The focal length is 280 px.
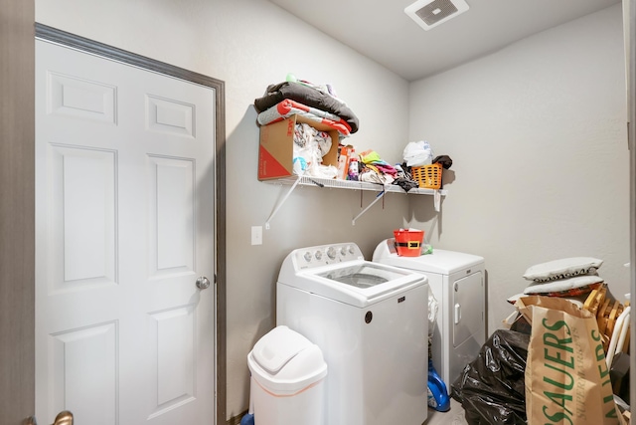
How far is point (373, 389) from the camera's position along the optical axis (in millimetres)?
1409

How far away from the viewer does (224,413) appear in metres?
1.64

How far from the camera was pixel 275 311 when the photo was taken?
1902mm

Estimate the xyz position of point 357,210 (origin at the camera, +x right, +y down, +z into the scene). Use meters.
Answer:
(0.35, -0.02, 2.43)

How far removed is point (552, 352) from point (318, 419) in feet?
3.73

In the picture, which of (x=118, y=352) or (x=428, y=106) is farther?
(x=428, y=106)

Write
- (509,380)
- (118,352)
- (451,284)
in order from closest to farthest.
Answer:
(118,352) < (509,380) < (451,284)

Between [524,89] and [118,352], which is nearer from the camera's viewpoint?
[118,352]

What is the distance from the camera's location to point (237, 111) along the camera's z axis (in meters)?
1.71

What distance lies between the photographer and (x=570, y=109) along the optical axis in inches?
79.5

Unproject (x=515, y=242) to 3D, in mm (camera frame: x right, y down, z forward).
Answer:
(1620, 245, 2273)

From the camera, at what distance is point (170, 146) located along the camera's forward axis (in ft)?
4.81

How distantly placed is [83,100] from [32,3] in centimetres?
92

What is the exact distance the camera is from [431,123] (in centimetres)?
280

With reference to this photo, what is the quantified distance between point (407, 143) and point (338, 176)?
144cm

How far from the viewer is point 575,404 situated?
1159 mm

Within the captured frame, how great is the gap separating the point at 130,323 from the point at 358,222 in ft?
5.70

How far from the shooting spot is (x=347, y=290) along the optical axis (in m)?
1.43

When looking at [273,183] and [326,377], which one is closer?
[326,377]

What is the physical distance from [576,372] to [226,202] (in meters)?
1.86

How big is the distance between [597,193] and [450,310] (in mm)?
1292

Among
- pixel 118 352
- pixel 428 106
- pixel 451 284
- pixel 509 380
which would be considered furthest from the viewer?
pixel 428 106

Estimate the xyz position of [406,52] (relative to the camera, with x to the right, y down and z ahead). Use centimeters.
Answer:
(78, -140, 243)
